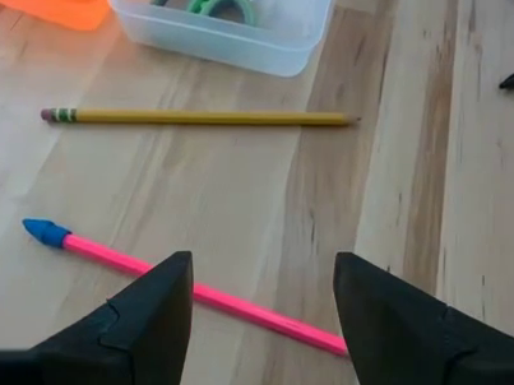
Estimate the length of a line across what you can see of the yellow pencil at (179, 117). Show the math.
Actual size ≈ 18.7 cm
Opposite edges: (41, 115), (352, 120)
Size in the image = sqrt((352 - 41)^2 + (120 - 115)^2) = 311 px
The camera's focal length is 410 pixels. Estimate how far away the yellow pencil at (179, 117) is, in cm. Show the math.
Distance = focal length * actual size / size in the image = 410 * 18.7 / 311 = 24.7 cm
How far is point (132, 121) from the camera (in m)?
0.247
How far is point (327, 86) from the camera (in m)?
0.264
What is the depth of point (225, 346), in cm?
19.3
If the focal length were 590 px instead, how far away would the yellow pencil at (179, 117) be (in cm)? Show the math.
Distance = focal length * actual size / size in the image = 590 * 18.7 / 311 = 35.5 cm
